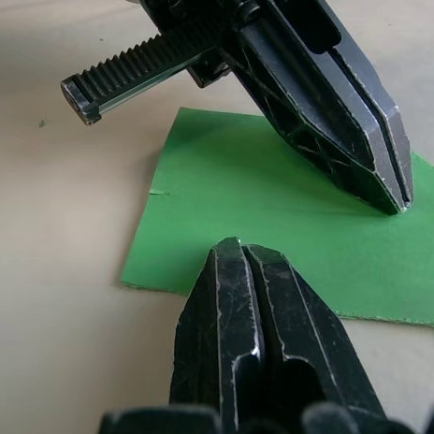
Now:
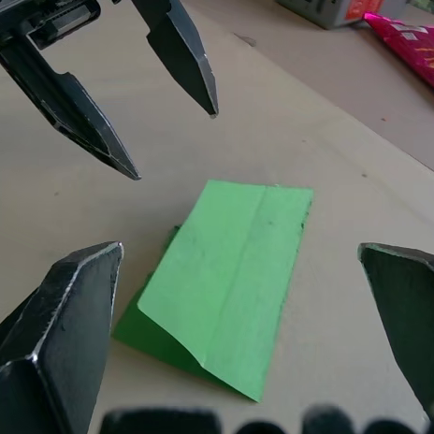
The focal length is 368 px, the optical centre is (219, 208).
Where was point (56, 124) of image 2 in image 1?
moved
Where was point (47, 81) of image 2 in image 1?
moved
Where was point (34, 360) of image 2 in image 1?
on the gripper
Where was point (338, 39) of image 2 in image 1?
out of view
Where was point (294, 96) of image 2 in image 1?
out of view
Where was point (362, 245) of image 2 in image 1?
on the gripper
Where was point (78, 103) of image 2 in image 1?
moved
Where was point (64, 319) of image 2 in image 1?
on the gripper
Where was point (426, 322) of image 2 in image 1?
on the gripper
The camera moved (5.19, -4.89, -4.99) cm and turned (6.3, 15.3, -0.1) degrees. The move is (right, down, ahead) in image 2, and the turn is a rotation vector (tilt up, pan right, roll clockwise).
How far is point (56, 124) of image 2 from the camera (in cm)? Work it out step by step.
Match in image 1: it moved, so can't triangulate
Depth ≈ 16.1 cm
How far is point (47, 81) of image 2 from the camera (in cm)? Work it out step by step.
Match in image 1: it moved, so can't triangulate
Depth ≈ 15.6 cm
